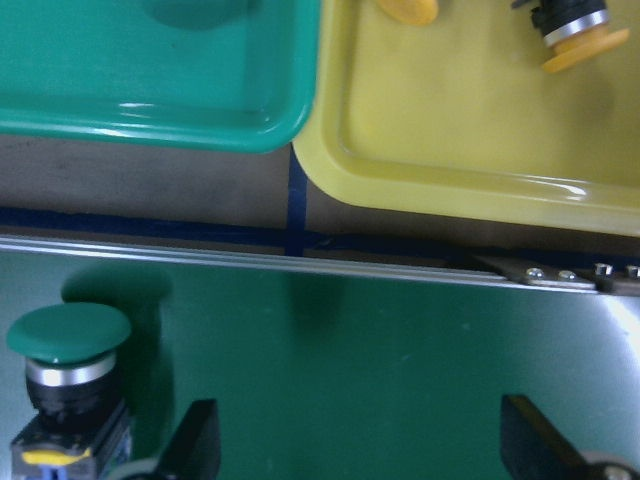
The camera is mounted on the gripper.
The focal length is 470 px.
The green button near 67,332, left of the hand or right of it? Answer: left
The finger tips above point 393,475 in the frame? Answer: yes
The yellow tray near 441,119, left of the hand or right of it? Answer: right
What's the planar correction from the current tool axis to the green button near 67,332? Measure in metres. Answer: left: 0.104 metres and up: 0.023 metres
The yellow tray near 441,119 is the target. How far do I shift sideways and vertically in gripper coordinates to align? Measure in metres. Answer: right: 0.050 metres and up: 0.111 metres
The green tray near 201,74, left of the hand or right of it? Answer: left
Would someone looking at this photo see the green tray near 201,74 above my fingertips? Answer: yes
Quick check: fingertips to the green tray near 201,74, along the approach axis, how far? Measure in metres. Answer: 0.083 metres
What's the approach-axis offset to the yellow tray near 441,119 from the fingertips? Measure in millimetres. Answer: 97 millimetres
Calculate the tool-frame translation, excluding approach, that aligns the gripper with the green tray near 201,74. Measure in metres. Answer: left: 0.071 metres and up: 0.131 metres
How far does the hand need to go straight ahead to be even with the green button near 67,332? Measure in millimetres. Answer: 10 millimetres
